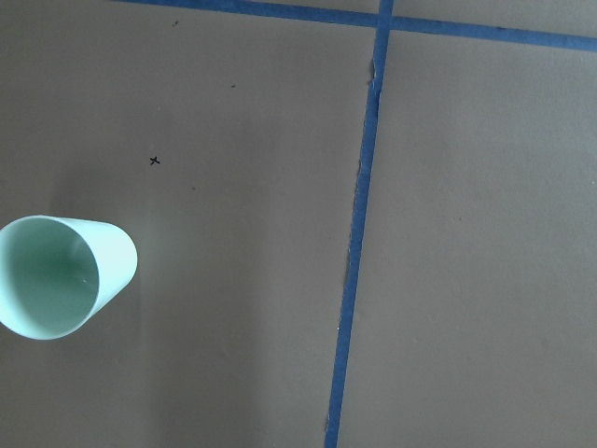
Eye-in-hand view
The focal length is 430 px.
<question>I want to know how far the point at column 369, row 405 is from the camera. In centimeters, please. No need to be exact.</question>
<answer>Roughly 35 centimeters from the viewpoint.</answer>
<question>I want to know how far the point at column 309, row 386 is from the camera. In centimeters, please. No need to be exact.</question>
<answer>Roughly 35 centimeters from the viewpoint.</answer>
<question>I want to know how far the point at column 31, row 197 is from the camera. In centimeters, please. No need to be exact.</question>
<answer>Roughly 34 centimeters from the viewpoint.</answer>
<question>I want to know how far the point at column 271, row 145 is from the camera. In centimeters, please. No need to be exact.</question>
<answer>Roughly 34 centimeters from the viewpoint.</answer>
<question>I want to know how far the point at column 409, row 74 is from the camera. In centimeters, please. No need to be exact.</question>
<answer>Roughly 33 centimeters from the viewpoint.</answer>
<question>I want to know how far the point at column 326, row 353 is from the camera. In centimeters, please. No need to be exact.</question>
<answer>Roughly 35 centimeters from the viewpoint.</answer>
